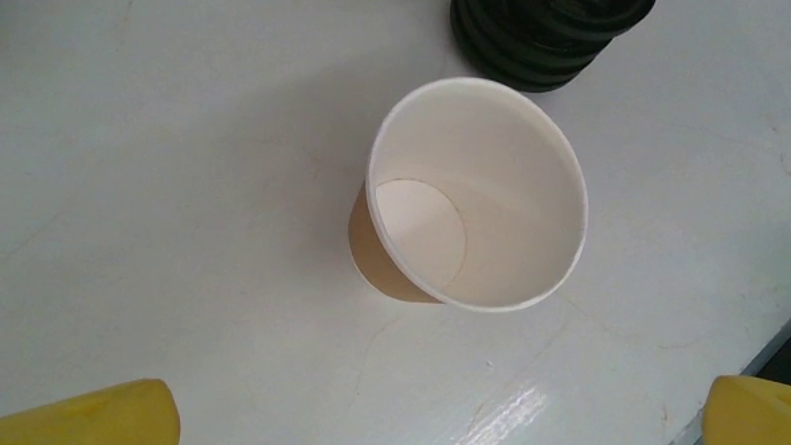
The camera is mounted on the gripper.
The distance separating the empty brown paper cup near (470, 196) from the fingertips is 17.9 centimeters.
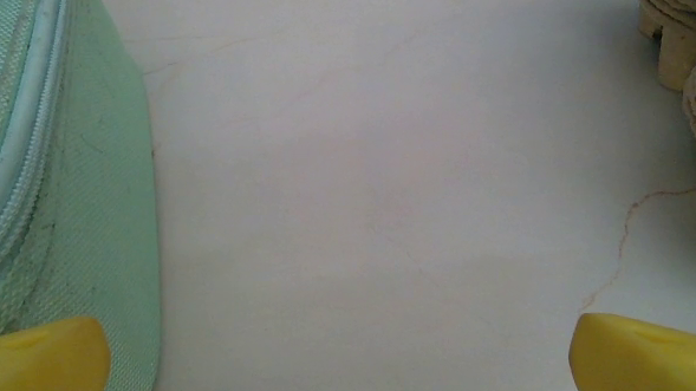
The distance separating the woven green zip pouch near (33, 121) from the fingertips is 8.8 centimeters.
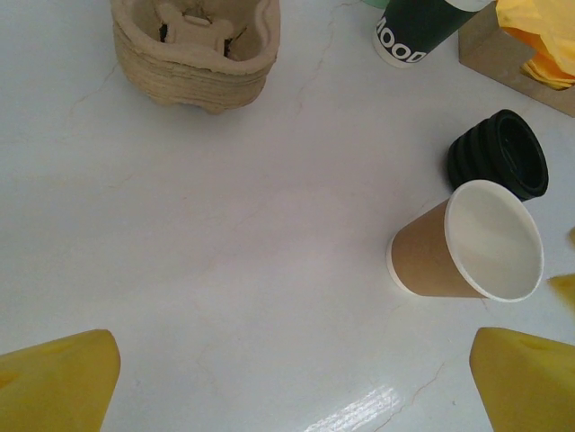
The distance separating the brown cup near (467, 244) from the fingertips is 26.5 centimeters.
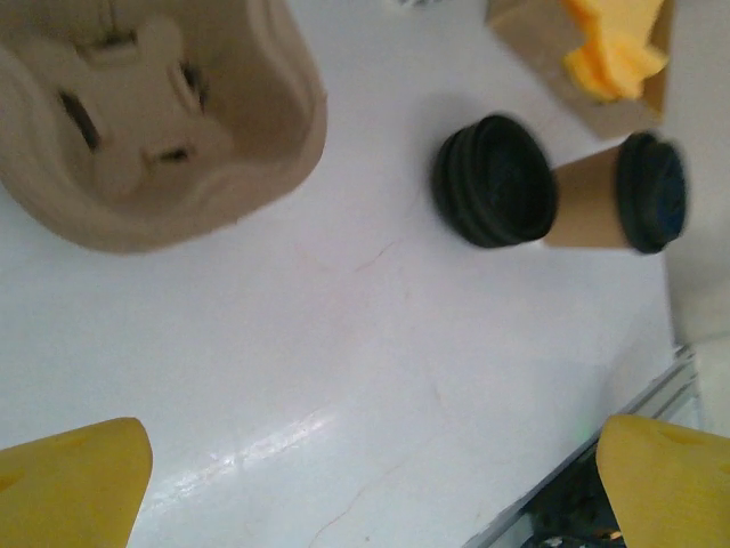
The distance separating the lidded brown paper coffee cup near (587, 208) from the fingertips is 29.3 centimeters.
